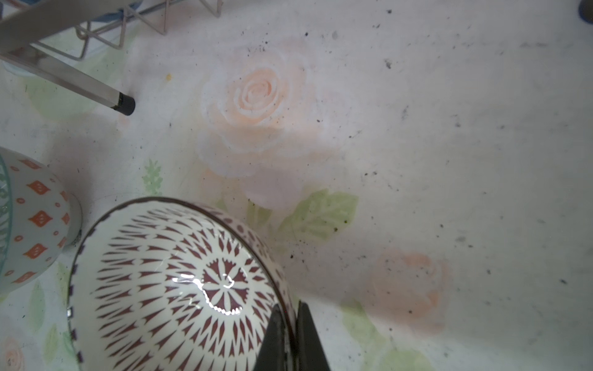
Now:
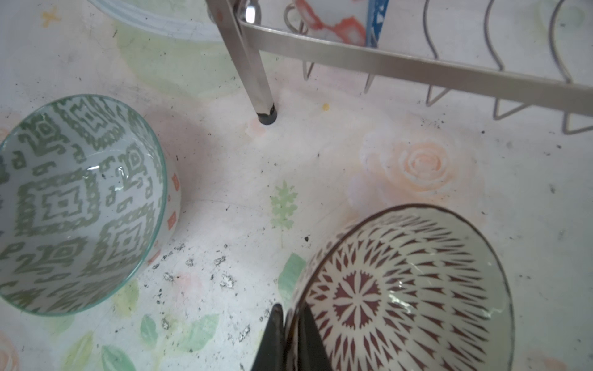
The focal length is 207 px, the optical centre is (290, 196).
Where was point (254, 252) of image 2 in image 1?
hidden
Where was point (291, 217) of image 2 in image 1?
[159, 189]
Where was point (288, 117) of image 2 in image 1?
[144, 100]
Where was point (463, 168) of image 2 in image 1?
[293, 82]
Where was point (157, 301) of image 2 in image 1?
hidden
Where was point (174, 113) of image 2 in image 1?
[70, 134]
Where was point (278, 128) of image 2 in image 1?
[138, 114]
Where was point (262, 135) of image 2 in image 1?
[128, 126]
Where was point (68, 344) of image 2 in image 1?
[46, 335]
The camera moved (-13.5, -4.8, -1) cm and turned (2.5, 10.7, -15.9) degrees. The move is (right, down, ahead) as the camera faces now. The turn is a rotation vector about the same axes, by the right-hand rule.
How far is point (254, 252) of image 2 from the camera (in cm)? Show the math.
In image 1: hidden, so can't triangulate
Estimated depth ≈ 16.0 cm
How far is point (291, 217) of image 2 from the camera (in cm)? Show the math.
In image 1: (159, 189)
Lens distortion: small
With the camera's turn undone = (159, 189) rotated by (-2.5, -10.7, 15.9) degrees = (105, 151)
Parallax in x = 105 − 291 = -186 px
Pixels from centre = 105 − 290 = -185 px
Depth = (focal length × move right − pixels from centre × move ahead) / parallax = (207 × (-13.5) − (-185) × (-1)) / (-186) = (-2794.5 − 185) / (-186) = -2979.5 / (-186) = 16.0 cm
